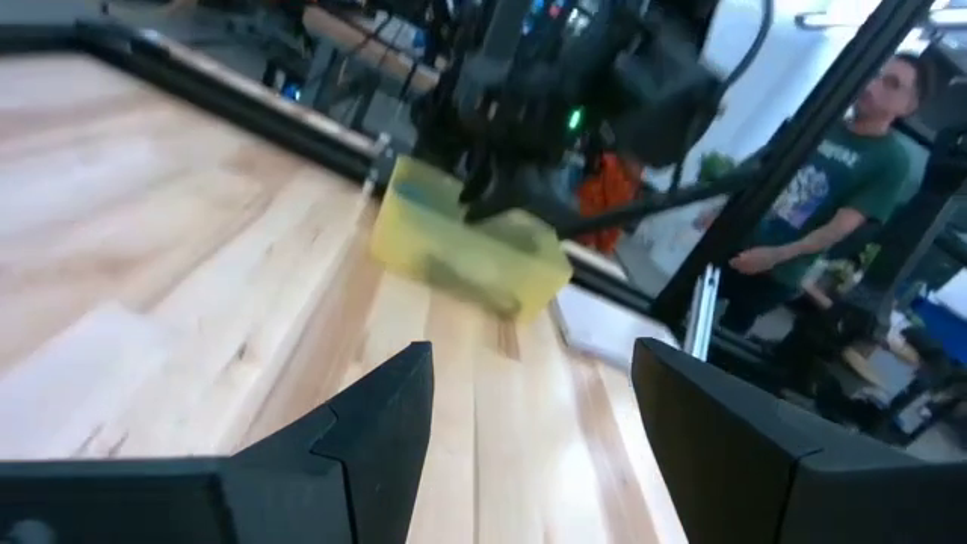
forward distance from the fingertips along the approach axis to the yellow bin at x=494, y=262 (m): 0.326
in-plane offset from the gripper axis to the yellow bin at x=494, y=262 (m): 0.006 left and 0.084 down
